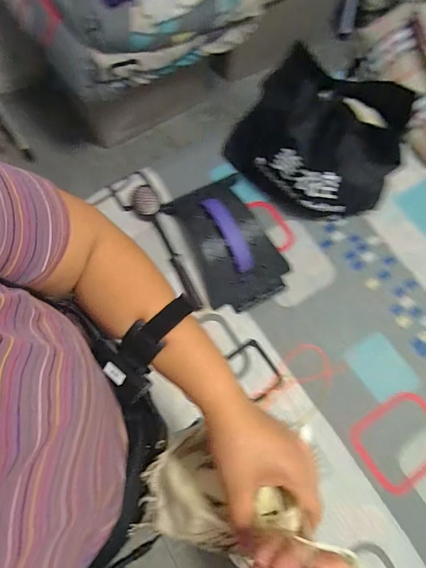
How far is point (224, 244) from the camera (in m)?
0.836
